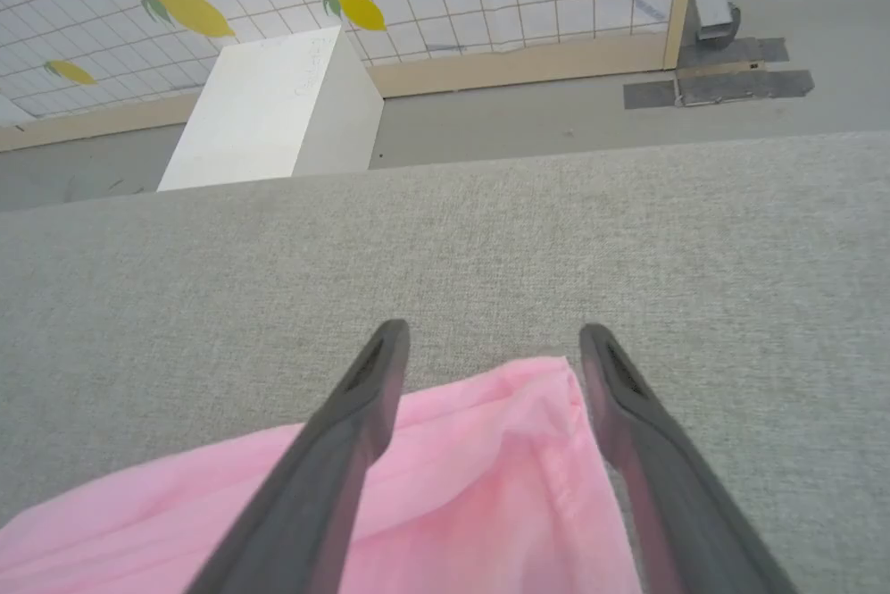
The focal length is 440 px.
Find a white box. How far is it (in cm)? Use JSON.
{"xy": [274, 107], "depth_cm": 60.1}
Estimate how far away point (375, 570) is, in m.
0.14
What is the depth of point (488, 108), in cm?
70.8
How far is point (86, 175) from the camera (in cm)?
91.2
